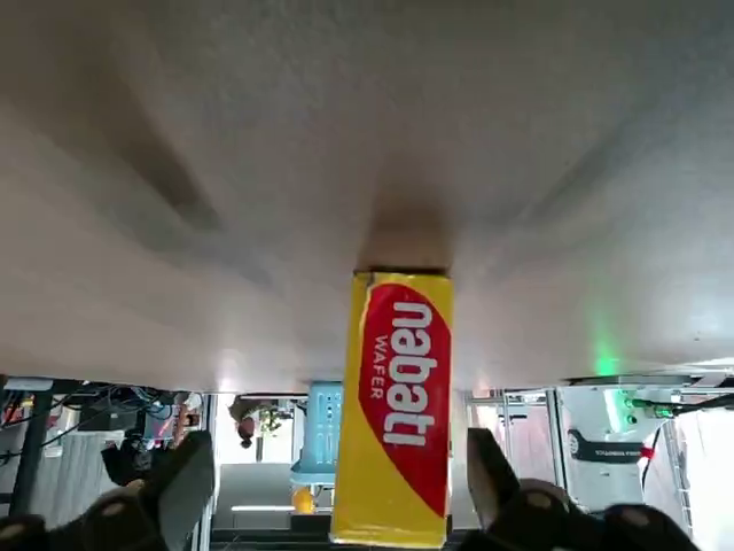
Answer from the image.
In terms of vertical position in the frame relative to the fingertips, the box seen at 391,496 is further down.
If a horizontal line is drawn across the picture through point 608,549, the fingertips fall above it.
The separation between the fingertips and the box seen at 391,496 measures 0.026m.
